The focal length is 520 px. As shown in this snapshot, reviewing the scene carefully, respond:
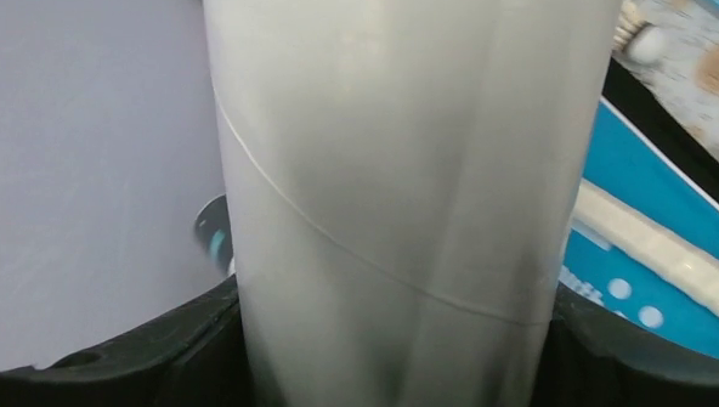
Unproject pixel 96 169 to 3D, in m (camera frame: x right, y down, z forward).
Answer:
(-0.231, -0.030, 0.481)

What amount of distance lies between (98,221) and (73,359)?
0.43m

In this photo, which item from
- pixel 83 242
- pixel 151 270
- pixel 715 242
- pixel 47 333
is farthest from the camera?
pixel 151 270

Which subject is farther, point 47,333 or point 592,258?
point 47,333

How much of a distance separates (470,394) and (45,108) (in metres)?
0.49

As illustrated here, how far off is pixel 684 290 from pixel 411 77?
0.29 m

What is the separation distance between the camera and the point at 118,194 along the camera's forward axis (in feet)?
1.61

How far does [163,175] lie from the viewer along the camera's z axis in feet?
1.76

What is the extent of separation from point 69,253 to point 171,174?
13.6 centimetres

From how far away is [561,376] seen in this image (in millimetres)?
81

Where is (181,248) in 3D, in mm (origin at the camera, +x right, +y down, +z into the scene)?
(-171, 43, 524)

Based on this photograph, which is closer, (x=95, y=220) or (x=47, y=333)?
(x=47, y=333)

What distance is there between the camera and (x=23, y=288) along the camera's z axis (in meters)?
0.40

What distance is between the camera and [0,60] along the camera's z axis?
1.463 feet

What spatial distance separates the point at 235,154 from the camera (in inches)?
2.86

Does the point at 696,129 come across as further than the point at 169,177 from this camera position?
No

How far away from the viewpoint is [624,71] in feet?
1.16

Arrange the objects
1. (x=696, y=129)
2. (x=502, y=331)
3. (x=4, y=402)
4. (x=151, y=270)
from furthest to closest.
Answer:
(x=151, y=270) > (x=696, y=129) > (x=502, y=331) > (x=4, y=402)

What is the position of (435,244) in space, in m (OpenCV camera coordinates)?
(0.010, 0.005, 0.066)

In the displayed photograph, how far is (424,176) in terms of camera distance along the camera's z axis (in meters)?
0.06

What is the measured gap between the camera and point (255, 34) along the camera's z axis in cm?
6.1

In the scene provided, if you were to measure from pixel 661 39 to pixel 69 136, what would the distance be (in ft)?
1.58

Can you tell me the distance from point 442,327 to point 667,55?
36.7 cm
